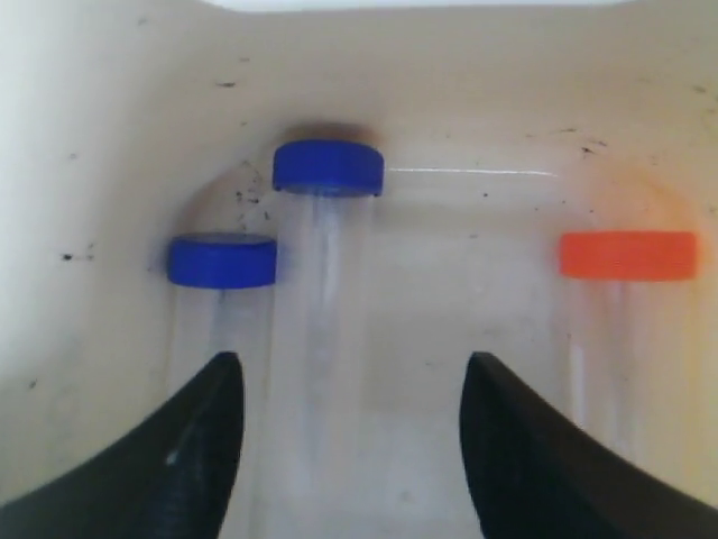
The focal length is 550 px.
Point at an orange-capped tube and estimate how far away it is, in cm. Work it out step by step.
Position in the image: (627, 256)
Edges: (628, 230), (628, 281)
Span in pixels = 281 − 230 = 51 px
True span ≈ 1.5 cm
Depth = focal length × true span ÷ span in pixels = 550 × 1.5 ÷ 51 = 16.2 cm
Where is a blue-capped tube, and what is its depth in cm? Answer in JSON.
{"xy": [328, 167], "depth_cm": 15.6}
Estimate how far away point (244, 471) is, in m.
0.107
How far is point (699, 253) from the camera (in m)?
0.166
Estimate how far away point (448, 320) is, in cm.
18.6
